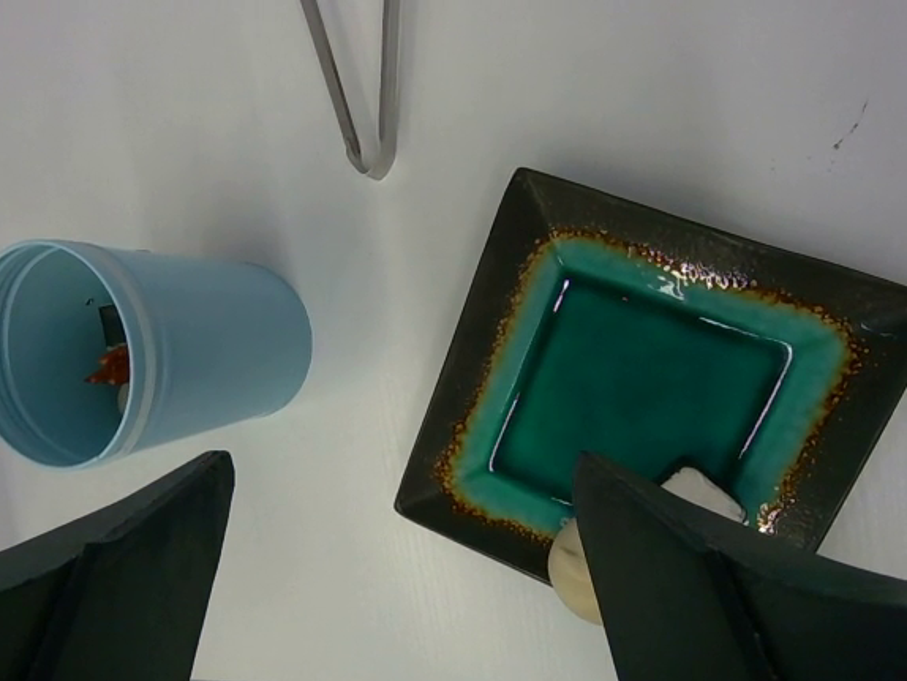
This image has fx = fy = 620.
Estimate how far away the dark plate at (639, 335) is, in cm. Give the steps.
Physical size ~ 20.6 cm
Opposite edges: (452, 346), (855, 475)
Size in pixels = sqrt((855 - 452)**2 + (475 - 346)**2) = 423 px
Distance = focal length * physical size / size in pixels = 620 * 20.6 / 423 = 30.2 cm
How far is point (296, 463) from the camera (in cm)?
41.8
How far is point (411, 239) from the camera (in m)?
0.372
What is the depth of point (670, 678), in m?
0.095
